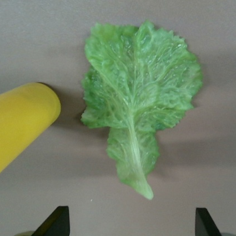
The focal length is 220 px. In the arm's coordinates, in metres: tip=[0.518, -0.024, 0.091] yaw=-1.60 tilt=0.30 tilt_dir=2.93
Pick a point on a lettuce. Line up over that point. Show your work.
Lettuce: pixel (139, 116)
Where the gripper would land: (140, 167)
Error right in the image: about -0.002 m
Error up in the image: about 0.049 m
Image right, in the arm's axes = (cos(yaw), sin(yaw)) = (cos(-1.60), sin(-1.60)) = (-0.029, -1.000)
Image up, in the arm's axes = (-sin(yaw), cos(yaw)) = (1.000, -0.029)
Move = error right * image right + error up * image up = -0.002 * (-0.029, -1.000) + 0.049 * (1.000, -0.029) = (0.049, 0.001) m
New position = tip + move = (0.518, -0.024) + (0.049, 0.001) = (0.567, -0.023) m
Length of the move = sqrt(0.049^2 + 0.001^2) = 0.049 m
Lined up before moving (within 0.02 m)? 0.049 >= 0.02, so no
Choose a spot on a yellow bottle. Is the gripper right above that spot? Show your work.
Yellow bottle: pixel (5, 133)
Where the gripper would land: (140, 167)
Error right in the image: about -0.088 m
Error up in the image: about 0.062 m
Image right, in the arm's axes = (cos(yaw), sin(yaw)) = (cos(-1.60), sin(-1.60)) = (-0.029, -1.000)
Image up, in the arm's axes = (-sin(yaw), cos(yaw)) = (1.000, -0.029)
Move = error right * image right + error up * image up = -0.088 * (-0.029, -1.000) + 0.062 * (1.000, -0.029) = (0.065, 0.086) m
New position = tip + move = (0.518, -0.024) + (0.065, 0.086) = (0.583, 0.062) m
Length of the move = sqrt(0.065^2 + 0.086^2) = 0.108 m
Lined up (within 0.02 m)? 0.108 >= 0.02, so no
